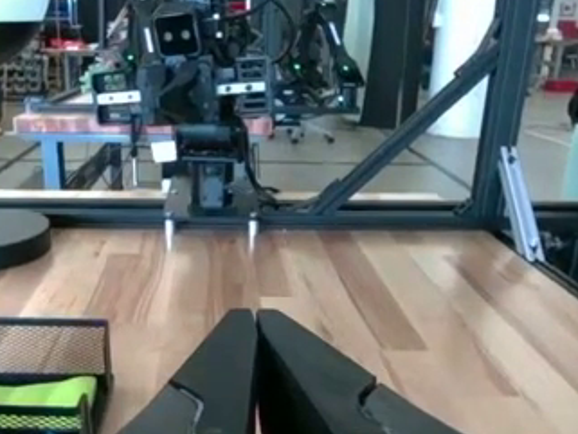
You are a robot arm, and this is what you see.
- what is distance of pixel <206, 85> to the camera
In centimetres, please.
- 64.2 cm
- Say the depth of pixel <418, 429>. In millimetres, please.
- 65 mm
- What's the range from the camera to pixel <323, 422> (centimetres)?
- 6.8 cm
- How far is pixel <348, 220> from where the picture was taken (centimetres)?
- 81.7 cm
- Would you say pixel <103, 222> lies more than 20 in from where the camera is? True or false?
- true
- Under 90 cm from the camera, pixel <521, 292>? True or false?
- true
